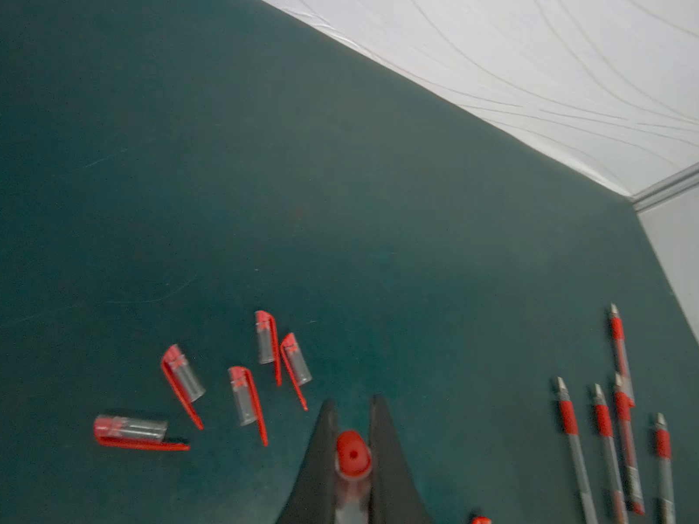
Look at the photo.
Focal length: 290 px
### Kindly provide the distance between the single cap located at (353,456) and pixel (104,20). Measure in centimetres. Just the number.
39.3

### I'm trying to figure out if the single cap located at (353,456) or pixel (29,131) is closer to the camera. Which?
single cap located at (353,456)

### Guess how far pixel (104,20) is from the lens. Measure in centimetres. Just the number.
26.4

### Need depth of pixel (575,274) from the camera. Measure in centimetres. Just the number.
43.2

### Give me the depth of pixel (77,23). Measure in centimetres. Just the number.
25.1

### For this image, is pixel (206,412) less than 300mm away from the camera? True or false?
True

